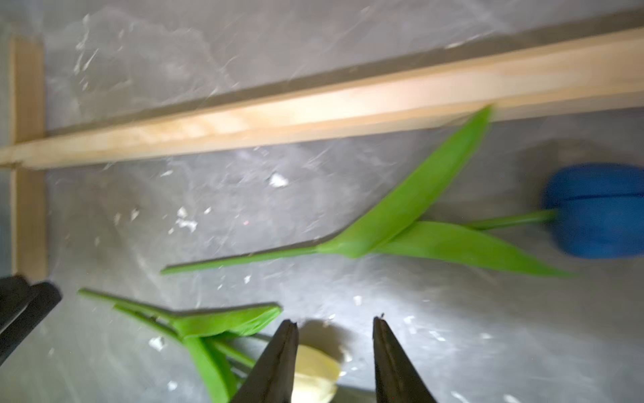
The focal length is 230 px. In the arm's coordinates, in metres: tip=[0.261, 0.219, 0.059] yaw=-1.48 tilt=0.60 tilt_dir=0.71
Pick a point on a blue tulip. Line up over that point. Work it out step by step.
Blue tulip: pixel (595, 193)
Spot straight below the gripper: (361, 288)
Error right in the image ≈ 0.102 m
Error up in the image ≈ 0.055 m
Image right, in the arm's axes = (cos(yaw), sin(yaw)) = (cos(-1.48), sin(-1.48)) = (0.091, -0.996)
Image up, in the arm's axes = (-sin(yaw), cos(yaw)) = (0.996, 0.091)
Move = error right * image right + error up * image up = 0.102 * (0.091, -0.996) + 0.055 * (0.996, 0.091) = (0.064, -0.097) m
Target = tip + move = (0.261, 0.219) + (0.064, -0.097) = (0.325, 0.122) m
Length of the move = sqrt(0.064^2 + (-0.097)^2) = 0.116 m
Already lined up (within 0.02 m)? 0.116 >= 0.02, so no
